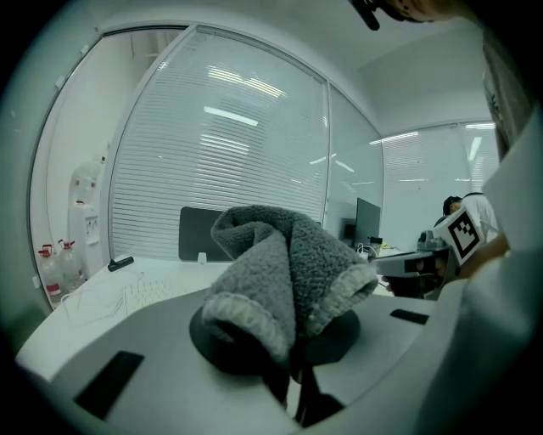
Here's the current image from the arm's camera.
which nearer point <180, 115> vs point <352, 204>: point <180, 115>
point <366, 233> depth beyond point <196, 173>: 43.7 cm
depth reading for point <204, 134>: 51.4 cm
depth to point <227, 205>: 60.3 cm
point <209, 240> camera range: 53.2 cm
